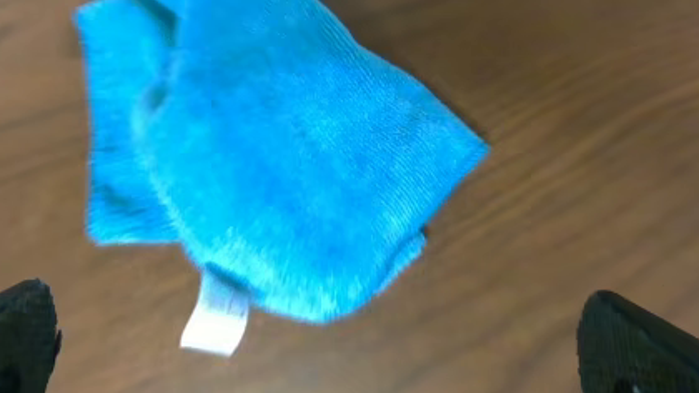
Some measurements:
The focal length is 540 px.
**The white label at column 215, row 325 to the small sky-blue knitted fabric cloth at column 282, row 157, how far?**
~7.0 cm

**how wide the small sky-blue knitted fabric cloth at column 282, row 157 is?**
~13.4 cm

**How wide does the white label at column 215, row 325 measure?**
~2.0 cm

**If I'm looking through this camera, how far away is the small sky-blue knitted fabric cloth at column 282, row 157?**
~22.0 cm

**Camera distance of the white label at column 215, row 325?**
~20.7 cm

